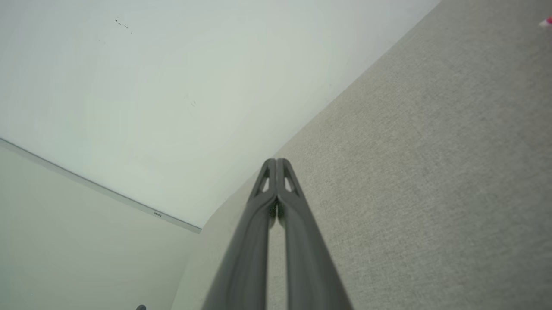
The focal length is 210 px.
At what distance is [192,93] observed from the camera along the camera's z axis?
639mm

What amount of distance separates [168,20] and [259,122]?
0.36 meters

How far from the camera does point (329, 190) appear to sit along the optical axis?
273 mm

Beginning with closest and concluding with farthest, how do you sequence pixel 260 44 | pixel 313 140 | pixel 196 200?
pixel 313 140, pixel 260 44, pixel 196 200

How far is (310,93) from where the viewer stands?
1.978 ft

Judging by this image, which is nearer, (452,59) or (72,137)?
(452,59)

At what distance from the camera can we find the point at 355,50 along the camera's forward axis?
52.3 centimetres

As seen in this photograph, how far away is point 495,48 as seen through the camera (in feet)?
0.62

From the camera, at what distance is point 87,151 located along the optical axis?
78.9cm

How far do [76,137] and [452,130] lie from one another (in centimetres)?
107.3

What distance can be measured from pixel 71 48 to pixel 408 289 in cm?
88.0

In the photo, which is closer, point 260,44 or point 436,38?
point 436,38

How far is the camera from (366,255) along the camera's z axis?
0.19 meters

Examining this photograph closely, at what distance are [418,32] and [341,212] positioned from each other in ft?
0.99

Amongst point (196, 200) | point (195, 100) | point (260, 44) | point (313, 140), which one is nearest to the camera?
point (313, 140)

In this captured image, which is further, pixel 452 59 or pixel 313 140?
pixel 313 140

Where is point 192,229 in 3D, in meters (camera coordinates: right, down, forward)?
(-0.449, 0.426, 1.144)

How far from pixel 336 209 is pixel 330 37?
44.4 centimetres

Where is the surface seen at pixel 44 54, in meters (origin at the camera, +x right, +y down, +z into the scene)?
(-0.681, -0.291, 0.579)

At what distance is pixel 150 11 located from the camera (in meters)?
0.51

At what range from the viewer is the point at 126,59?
1.951 feet

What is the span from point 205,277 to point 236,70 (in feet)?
1.72

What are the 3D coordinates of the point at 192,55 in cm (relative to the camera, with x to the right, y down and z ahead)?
(-22.6, -26.5, 57.0)
